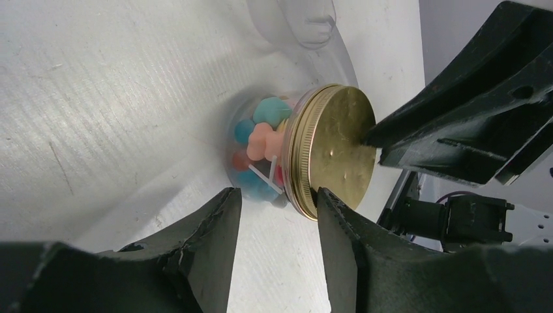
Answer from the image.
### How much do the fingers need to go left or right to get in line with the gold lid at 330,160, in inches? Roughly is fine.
Around 1 in to the right.

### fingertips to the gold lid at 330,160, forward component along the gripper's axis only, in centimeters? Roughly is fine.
Something like 2 cm.

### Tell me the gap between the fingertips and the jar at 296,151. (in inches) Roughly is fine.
The fingertips are 1 in from the jar at 296,151.

